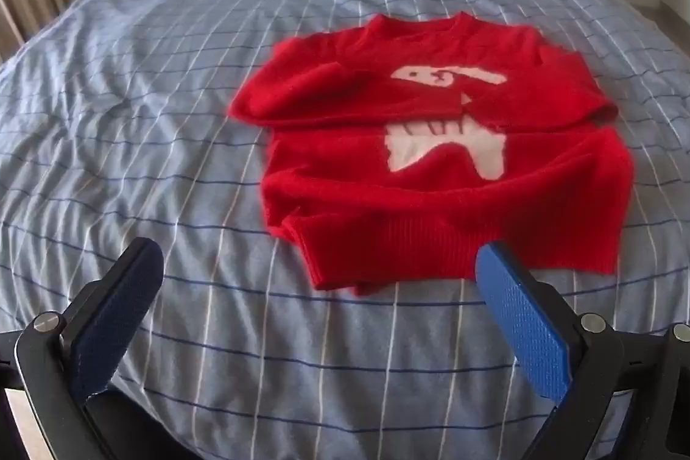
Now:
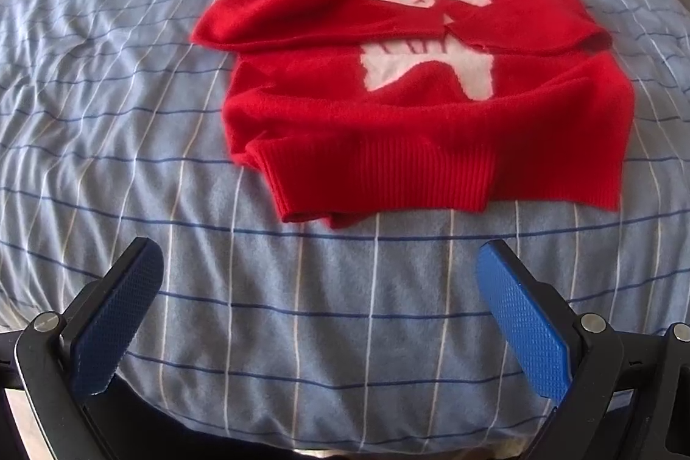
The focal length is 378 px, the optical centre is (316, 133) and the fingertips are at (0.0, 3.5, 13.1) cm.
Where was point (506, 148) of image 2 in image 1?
[514, 224]
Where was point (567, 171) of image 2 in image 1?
[569, 241]
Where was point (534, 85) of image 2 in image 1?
[541, 164]
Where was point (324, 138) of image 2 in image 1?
[353, 217]
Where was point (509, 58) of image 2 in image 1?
[520, 136]
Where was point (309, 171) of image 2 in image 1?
[340, 246]
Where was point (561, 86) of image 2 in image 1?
[566, 163]
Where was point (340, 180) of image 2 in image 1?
[366, 255]
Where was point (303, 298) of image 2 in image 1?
[329, 354]
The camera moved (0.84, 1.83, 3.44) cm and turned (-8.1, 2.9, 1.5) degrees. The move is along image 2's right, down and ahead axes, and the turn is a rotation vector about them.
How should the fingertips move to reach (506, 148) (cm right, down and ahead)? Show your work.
Match in image 1: (514, 224)
Lens distortion: too large to triangulate
Depth ≈ 21.8 cm
Right of the camera ≈ 12.1 cm
Down from the camera ≈ 1.0 cm
From the fingertips = (right, down, depth) - fingertips = (12.1, 1.0, 21.8) - (0.0, 3.5, 13.1) = (12.1, -2.5, 8.7) cm
Would the fingertips close on that exact spot? no
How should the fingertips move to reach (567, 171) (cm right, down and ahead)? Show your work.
Match in image 1: (569, 241)
Lens distortion: too large to triangulate
Depth ≈ 22.6 cm
Right of the camera ≈ 18.0 cm
Down from the camera ≈ 2.7 cm
From the fingertips = (right, down, depth) - fingertips = (18.0, 2.7, 22.6) - (0.0, 3.5, 13.1) = (18.0, -0.8, 9.5) cm
Would the fingertips close on that exact spot? no
